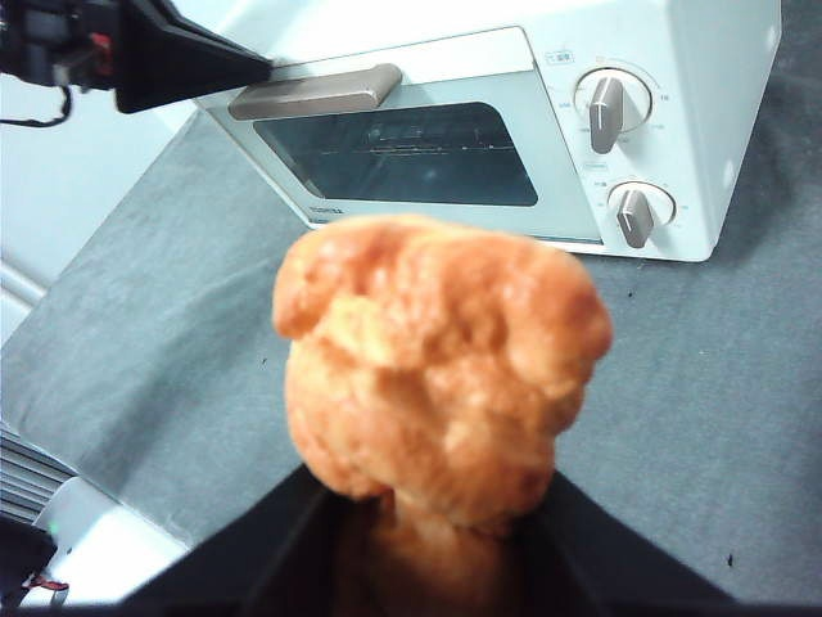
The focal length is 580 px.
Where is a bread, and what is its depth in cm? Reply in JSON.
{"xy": [437, 365], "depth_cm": 7.8}
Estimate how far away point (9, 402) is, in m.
0.709
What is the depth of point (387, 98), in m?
0.354
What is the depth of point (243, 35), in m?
0.427
